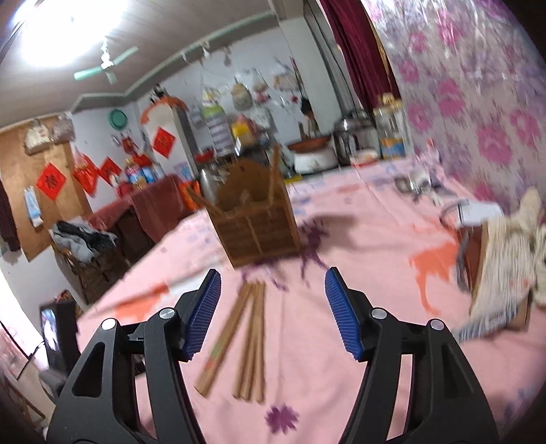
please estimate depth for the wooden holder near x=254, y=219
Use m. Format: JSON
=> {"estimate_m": 0.374}
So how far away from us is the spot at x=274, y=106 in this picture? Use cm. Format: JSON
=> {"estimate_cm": 233.8}
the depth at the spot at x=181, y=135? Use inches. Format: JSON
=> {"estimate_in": 93.2}
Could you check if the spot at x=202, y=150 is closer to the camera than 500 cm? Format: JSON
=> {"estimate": true}
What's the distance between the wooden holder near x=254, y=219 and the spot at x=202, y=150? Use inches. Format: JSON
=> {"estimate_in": 84.6}
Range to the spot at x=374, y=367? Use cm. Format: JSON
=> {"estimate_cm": 4.8}
